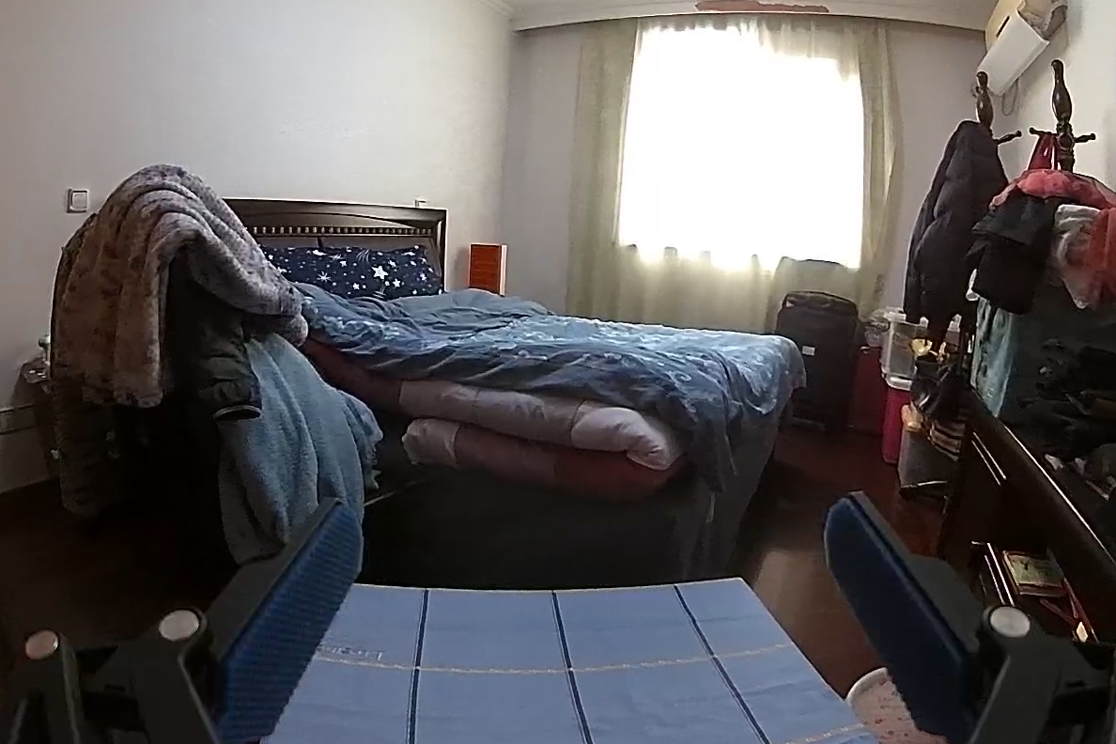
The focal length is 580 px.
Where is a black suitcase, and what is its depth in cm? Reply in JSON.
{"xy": [821, 325], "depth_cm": 299.5}
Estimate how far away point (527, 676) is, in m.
0.539
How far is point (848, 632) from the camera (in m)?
1.332
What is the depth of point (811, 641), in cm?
130.6
